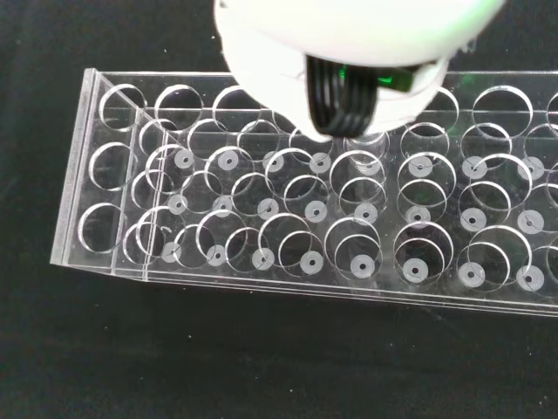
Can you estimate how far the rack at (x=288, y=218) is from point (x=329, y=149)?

0.039 metres.

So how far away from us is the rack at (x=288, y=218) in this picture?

0.257 metres.

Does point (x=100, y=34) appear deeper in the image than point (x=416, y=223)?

Yes.

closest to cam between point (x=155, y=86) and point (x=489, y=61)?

Point (x=155, y=86).

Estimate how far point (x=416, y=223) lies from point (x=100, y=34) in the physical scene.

0.202 metres.

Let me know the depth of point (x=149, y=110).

0.249 metres.

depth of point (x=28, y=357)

0.269 metres.

